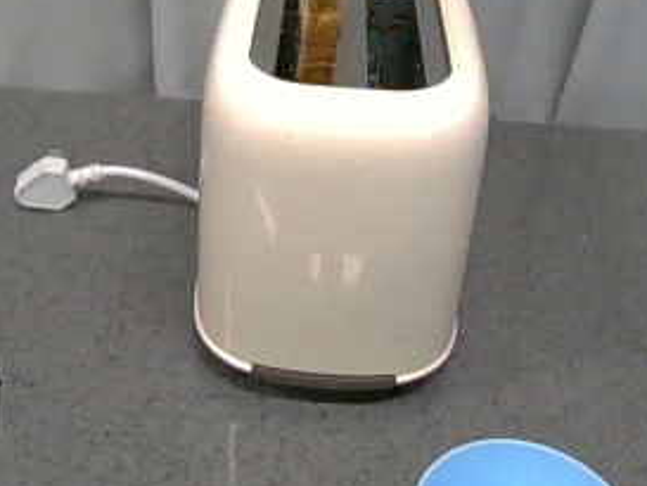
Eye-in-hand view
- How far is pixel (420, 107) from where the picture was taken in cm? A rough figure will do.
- 39 cm
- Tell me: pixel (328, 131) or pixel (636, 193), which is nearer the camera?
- pixel (328, 131)
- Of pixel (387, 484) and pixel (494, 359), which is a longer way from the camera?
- pixel (494, 359)
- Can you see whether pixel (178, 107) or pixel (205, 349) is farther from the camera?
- pixel (178, 107)
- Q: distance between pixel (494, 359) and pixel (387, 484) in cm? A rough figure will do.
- 11 cm
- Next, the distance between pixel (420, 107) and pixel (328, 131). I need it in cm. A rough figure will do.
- 4 cm
